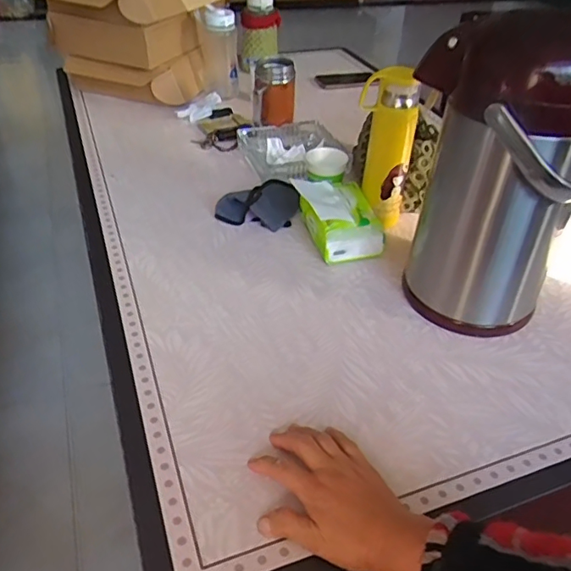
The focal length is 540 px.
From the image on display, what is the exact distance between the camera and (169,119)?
1.29 metres

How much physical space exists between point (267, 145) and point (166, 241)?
374 mm

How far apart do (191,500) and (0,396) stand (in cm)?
100.7

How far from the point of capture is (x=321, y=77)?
1.66 meters

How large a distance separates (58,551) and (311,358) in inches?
26.68

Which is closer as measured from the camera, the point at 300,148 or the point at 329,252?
the point at 329,252

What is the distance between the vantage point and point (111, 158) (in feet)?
3.69

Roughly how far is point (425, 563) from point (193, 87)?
1292 millimetres

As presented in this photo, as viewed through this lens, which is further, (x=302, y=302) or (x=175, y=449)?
(x=302, y=302)

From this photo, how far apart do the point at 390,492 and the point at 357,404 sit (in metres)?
0.12

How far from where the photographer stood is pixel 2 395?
132.8 cm

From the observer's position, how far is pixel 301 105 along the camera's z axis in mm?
1659

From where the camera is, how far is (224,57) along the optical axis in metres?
1.42

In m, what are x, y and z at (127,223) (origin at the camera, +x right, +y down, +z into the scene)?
(-0.272, -0.107, 0.928)

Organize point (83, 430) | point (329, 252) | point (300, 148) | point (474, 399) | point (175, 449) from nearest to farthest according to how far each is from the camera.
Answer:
1. point (175, 449)
2. point (474, 399)
3. point (329, 252)
4. point (300, 148)
5. point (83, 430)

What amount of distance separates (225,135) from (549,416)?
885mm

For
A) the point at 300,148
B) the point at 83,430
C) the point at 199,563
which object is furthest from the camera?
the point at 83,430

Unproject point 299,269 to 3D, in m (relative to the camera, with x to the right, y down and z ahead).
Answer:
(0.022, -0.025, 0.847)

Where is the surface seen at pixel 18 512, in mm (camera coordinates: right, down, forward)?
(-530, 451, 1071)

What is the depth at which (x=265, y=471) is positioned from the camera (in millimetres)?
541

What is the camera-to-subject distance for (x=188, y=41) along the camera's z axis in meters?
1.44

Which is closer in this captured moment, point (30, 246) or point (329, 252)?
point (329, 252)

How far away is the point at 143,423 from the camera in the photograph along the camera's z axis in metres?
0.60
